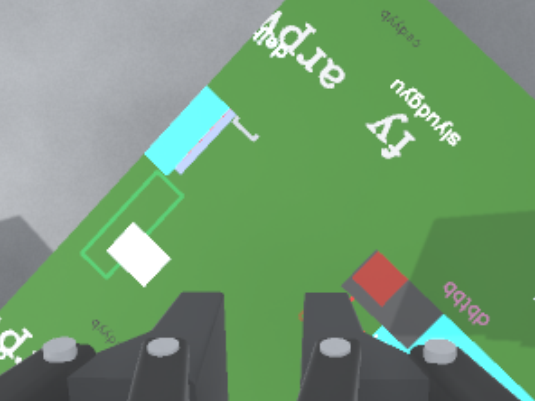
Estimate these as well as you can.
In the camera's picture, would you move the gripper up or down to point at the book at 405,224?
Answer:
up
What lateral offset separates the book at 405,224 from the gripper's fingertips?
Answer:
right: 2.9 cm
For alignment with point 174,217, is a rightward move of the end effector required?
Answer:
no
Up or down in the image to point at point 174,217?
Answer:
up
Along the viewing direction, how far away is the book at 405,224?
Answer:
14.5 cm
